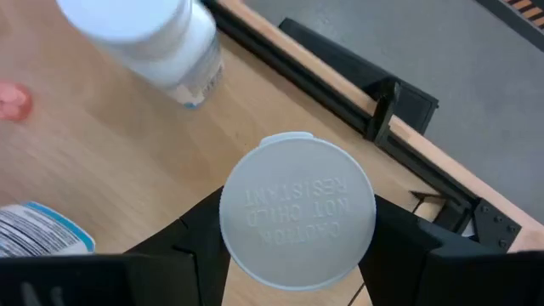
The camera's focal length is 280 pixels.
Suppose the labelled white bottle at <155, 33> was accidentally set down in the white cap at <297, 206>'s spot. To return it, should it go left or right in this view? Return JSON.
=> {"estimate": "left"}
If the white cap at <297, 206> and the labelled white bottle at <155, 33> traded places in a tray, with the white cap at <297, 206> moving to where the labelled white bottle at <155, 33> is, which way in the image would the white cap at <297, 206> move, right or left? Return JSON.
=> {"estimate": "left"}
